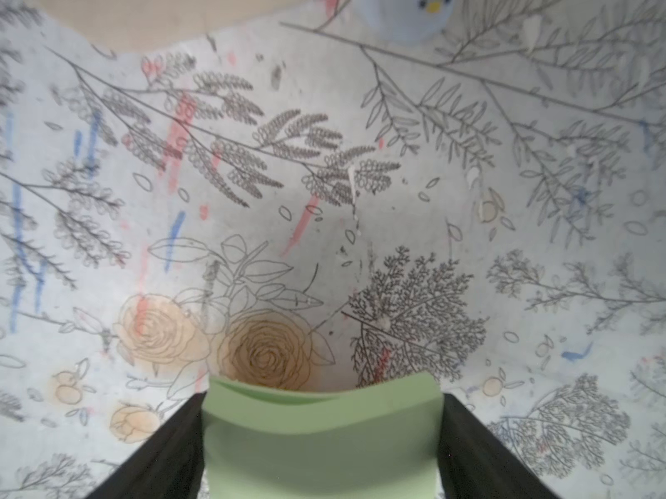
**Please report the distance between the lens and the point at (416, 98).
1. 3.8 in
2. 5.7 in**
1.

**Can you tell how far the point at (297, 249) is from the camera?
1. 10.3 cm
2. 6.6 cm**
1.

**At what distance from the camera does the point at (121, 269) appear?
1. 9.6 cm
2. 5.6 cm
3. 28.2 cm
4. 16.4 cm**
1.

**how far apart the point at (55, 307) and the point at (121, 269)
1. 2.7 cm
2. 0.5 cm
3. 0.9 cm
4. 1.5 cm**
1.

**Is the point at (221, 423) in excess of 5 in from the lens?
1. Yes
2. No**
2.

